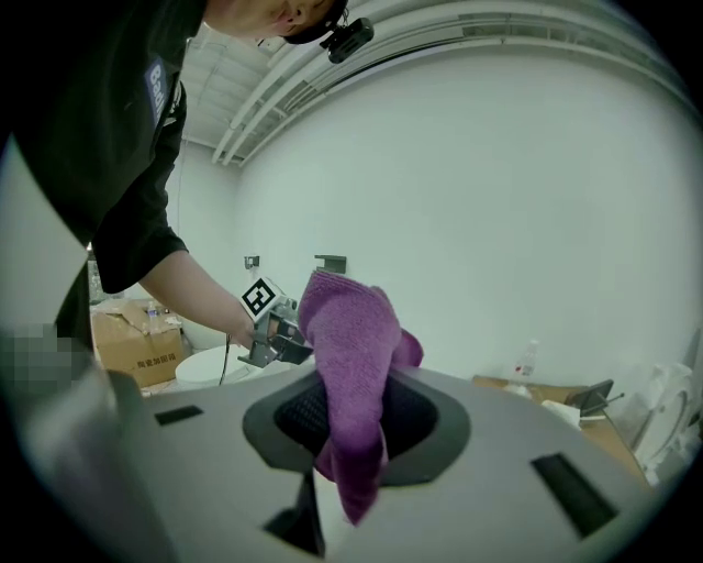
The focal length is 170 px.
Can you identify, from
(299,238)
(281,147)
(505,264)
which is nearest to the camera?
(505,264)

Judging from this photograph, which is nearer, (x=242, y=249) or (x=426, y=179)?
(x=426, y=179)

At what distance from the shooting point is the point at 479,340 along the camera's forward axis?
0.56 m

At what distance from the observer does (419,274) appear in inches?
27.47

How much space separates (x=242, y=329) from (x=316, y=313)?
0.836 ft

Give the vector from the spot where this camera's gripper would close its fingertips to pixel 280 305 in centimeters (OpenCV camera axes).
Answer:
(-12.9, -0.9, 18.0)

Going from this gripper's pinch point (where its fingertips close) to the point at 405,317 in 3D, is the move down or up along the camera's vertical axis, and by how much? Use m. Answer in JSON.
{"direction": "down", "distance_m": 0.113}

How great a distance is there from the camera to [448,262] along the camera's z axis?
62.7cm

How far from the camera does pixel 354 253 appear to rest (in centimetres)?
88.2

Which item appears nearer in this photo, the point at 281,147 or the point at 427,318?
the point at 427,318

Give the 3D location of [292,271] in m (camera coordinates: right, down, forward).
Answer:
(-0.466, -0.077, 1.196)

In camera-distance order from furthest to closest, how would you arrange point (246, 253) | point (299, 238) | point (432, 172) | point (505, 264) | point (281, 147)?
point (246, 253), point (281, 147), point (299, 238), point (432, 172), point (505, 264)

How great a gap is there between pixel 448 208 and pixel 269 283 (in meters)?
0.71

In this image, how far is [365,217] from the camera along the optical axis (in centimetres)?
83.6

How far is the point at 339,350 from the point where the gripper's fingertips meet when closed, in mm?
27

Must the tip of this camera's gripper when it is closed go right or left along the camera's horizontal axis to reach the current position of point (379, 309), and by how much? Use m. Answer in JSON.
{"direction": "right", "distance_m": 0.020}

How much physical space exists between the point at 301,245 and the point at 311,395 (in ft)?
3.81

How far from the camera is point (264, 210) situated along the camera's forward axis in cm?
146.6

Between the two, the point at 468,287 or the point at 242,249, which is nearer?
the point at 468,287

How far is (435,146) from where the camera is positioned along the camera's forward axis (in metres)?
0.61

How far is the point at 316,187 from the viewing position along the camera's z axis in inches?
40.79

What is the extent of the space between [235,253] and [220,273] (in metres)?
0.39

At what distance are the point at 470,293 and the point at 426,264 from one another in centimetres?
21.6

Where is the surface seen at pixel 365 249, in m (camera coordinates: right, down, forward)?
(0.053, -0.167, 0.845)

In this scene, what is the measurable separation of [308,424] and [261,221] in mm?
1819

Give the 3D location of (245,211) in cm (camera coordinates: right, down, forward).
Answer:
(-137.6, -87.6, 177.5)

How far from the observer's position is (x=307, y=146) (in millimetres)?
1101
